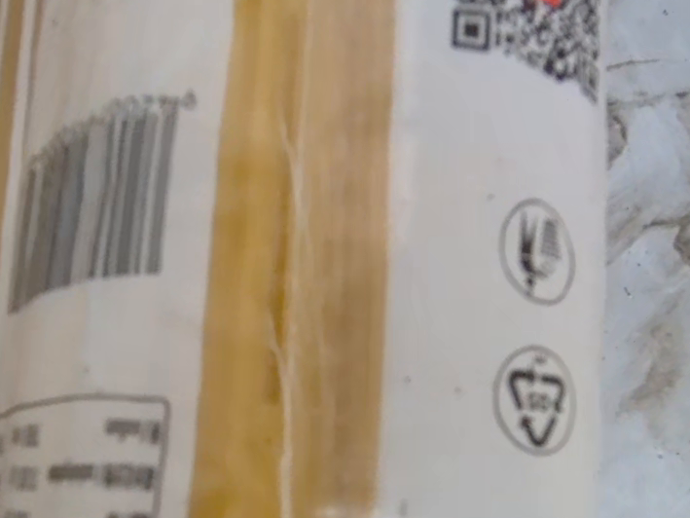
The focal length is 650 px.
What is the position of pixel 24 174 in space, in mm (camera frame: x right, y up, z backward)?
(-41, 10, -85)

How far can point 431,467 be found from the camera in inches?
2.48

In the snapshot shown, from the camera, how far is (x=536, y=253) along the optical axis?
0.247ft

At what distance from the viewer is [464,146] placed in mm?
76

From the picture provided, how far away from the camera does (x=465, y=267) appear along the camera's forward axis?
0.07 metres

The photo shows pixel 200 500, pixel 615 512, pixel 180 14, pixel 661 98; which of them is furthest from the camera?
pixel 661 98

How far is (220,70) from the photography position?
0.08 meters

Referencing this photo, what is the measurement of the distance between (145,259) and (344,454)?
0.093 feet

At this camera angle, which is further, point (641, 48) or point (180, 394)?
point (641, 48)

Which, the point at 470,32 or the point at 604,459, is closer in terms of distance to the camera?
the point at 470,32

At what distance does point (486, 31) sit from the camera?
0.08 m

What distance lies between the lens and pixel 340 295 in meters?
0.07

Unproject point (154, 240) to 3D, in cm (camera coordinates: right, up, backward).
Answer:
(-2.0, 0.1, -7.0)

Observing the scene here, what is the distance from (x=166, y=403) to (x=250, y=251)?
0.02 metres

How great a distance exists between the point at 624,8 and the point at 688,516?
116mm

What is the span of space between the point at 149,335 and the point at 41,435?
16 millimetres

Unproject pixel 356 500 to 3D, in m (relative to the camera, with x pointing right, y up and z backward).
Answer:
(0.001, -0.022, -0.060)

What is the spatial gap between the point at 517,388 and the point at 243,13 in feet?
0.16

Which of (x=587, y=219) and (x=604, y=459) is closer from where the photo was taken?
(x=587, y=219)

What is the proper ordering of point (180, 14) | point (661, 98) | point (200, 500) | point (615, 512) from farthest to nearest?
point (661, 98) → point (615, 512) → point (180, 14) → point (200, 500)

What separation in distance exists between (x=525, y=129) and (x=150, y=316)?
0.05m

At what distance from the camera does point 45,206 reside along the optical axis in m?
0.08

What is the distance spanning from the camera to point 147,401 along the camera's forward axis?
6.3cm
